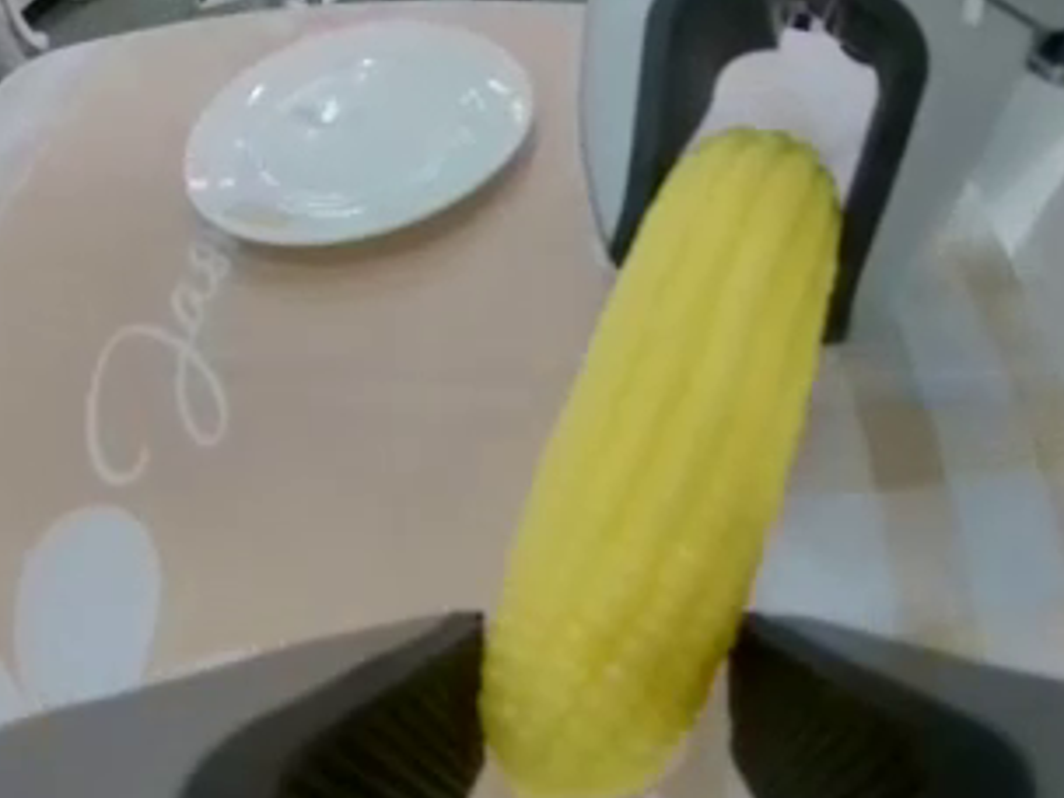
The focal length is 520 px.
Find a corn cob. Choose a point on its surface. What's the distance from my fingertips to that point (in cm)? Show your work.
Where the fingertips would meet: pixel (626, 600), depth ≈ 11.0 cm
Corn cob: pixel (652, 502), depth ≈ 10.4 cm
Ahead = object depth - fingertip depth = 10.4 - 11.0 = -0.6 cm
Right of the fingertips ≈ 0.5 cm
Down from the fingertips ≈ -2.4 cm
Total distance = √(ahead² + right² + down²) = √((-0.6)² + 0.5² + (-2.4)²) = 2.5 cm
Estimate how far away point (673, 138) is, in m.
0.141
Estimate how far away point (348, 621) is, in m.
0.122
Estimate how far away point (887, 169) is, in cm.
11.4
